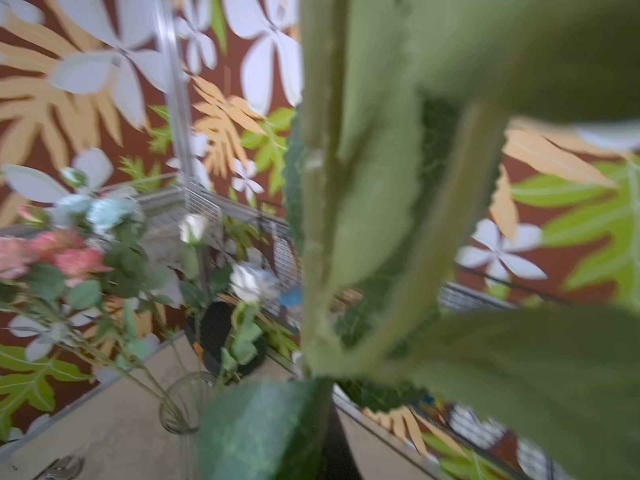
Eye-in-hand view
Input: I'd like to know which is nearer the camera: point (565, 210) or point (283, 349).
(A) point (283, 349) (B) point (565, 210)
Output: (B) point (565, 210)
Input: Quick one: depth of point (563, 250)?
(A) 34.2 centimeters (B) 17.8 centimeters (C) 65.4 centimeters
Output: (A) 34.2 centimeters
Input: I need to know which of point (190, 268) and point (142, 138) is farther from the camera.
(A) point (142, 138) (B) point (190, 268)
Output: (A) point (142, 138)
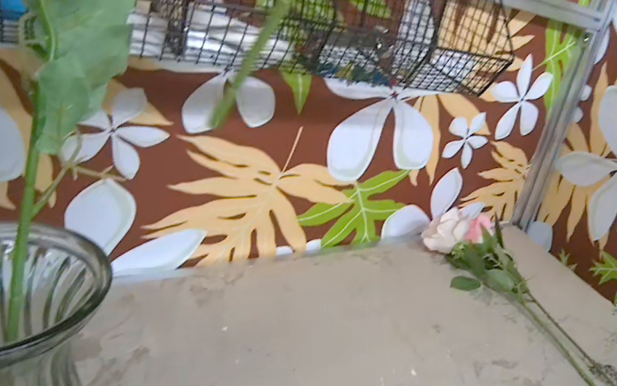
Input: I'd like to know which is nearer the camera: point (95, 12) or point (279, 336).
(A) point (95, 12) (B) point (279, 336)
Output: (A) point (95, 12)
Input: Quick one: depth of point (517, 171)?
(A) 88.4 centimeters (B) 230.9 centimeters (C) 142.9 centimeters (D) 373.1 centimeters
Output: (A) 88.4 centimeters
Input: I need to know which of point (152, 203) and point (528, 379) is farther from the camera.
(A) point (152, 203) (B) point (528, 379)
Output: (A) point (152, 203)
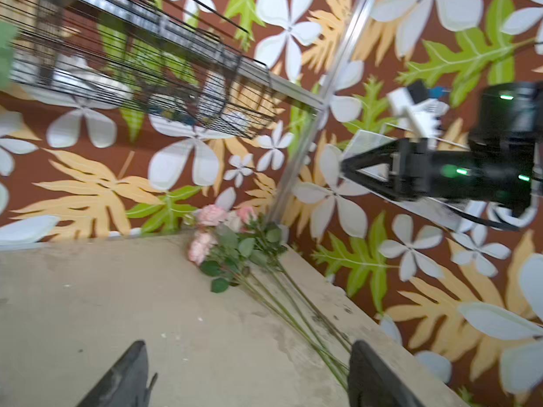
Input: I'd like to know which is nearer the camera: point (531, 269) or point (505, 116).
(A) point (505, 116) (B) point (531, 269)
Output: (A) point (505, 116)
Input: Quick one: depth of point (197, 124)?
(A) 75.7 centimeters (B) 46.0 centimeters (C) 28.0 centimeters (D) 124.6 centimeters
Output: (B) 46.0 centimeters
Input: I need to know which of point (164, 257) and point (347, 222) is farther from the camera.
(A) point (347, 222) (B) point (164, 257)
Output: (A) point (347, 222)
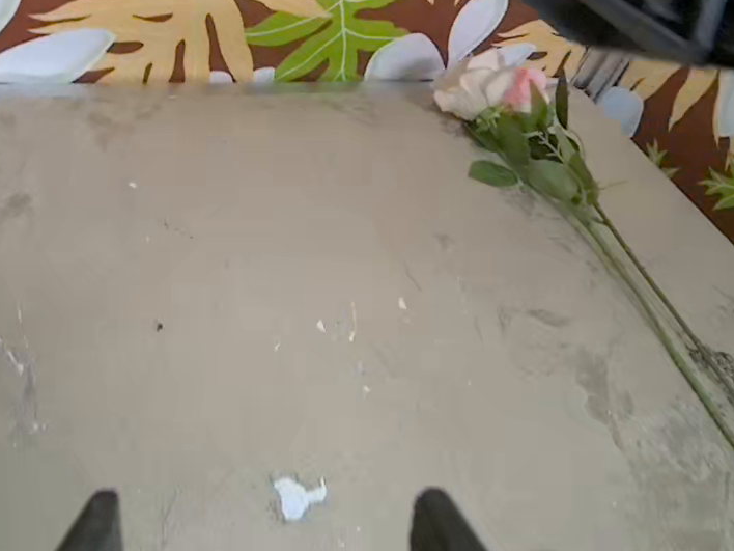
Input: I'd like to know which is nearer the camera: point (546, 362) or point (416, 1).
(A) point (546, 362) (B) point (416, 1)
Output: (A) point (546, 362)
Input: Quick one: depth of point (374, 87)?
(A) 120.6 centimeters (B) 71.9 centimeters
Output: (B) 71.9 centimeters
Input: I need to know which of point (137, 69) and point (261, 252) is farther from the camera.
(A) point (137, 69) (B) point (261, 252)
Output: (A) point (137, 69)
